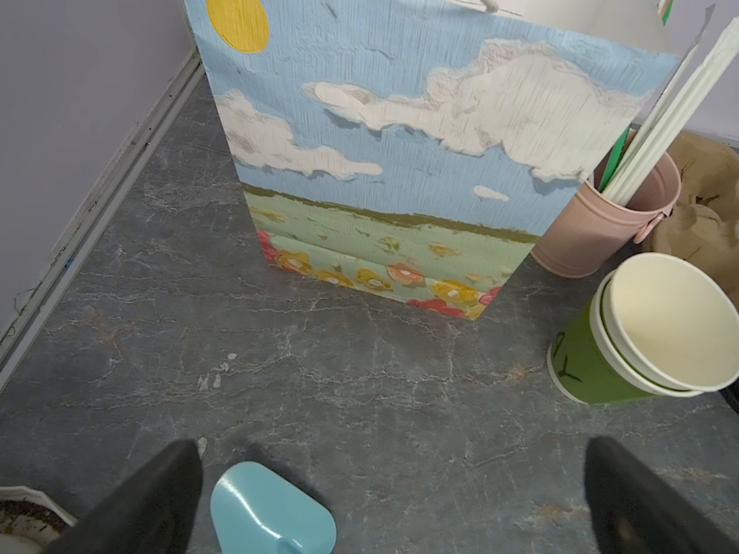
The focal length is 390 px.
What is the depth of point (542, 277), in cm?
41.0
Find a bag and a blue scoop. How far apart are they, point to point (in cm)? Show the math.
Bag: pixel (436, 55), depth ≈ 16.8 cm
Blue scoop: pixel (274, 530), depth ≈ 27.5 cm
Difference in the image plane ≈ 28.4 cm
Depth difference = 27.5 - 16.8 = 10.7 cm
Distance = sqrt(difference in the image plane^2 + depth difference^2) = sqrt(28.4^2 + 10.7^2) = 30.3 cm
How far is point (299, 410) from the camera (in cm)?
32.5
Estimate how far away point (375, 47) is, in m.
0.173
